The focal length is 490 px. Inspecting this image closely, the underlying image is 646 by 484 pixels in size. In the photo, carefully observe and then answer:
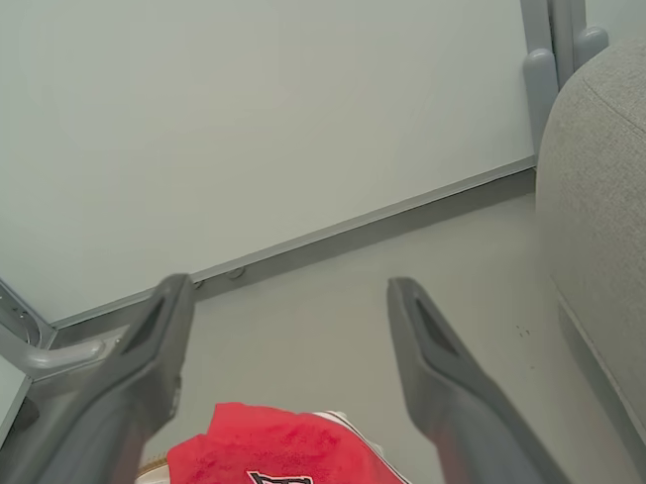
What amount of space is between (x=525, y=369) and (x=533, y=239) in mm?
224

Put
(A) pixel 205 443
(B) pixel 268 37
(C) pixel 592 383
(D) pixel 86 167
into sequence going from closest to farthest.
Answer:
(A) pixel 205 443 < (C) pixel 592 383 < (B) pixel 268 37 < (D) pixel 86 167

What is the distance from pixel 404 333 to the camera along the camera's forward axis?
0.10 metres

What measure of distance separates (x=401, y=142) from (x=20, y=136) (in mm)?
577

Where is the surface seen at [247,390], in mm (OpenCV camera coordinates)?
(-115, 226, 728)

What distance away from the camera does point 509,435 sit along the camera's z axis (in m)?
0.07

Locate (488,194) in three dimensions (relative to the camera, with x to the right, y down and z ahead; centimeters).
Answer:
(27.9, -8.0, 85.8)

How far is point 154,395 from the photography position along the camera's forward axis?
0.08 m

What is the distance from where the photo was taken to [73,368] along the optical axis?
81.8cm

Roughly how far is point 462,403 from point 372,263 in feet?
2.49

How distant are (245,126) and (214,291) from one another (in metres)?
0.37

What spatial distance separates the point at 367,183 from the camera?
0.79m

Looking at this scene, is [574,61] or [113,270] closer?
[574,61]

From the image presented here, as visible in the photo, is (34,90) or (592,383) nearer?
(592,383)

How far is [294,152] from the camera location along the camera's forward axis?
0.75 meters

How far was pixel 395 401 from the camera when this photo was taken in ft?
2.07

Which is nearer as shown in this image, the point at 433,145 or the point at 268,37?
the point at 268,37

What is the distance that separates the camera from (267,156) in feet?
2.45

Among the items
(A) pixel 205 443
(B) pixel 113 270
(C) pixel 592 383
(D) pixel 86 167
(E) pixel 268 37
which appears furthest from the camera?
(B) pixel 113 270

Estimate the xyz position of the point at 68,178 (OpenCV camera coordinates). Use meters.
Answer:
(-0.406, -0.102, 0.742)

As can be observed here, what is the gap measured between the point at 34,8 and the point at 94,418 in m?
0.70

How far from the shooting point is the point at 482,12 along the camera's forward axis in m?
0.65

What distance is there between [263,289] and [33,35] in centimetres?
54.0
